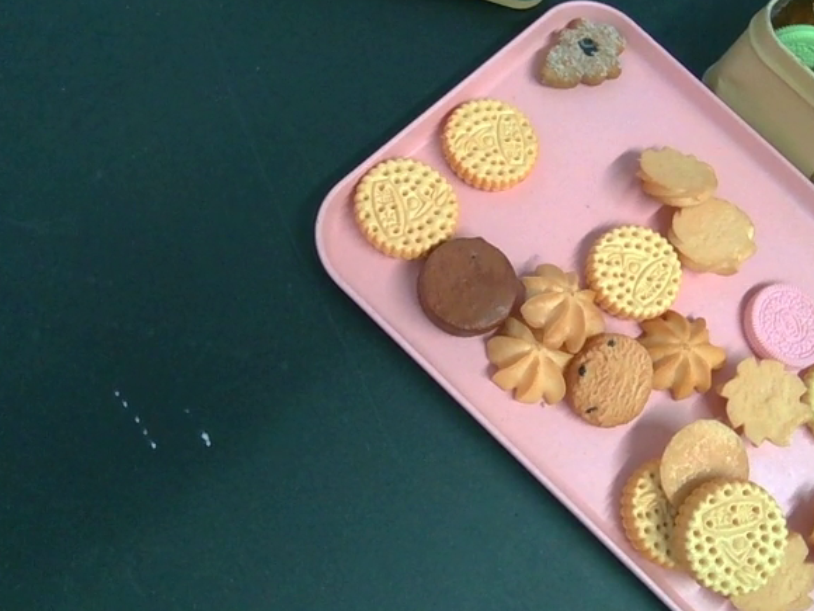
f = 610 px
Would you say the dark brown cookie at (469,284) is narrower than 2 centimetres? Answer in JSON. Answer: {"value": false}
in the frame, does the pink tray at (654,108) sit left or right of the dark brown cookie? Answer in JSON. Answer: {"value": "right"}
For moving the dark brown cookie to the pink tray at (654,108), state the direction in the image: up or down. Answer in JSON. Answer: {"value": "up"}
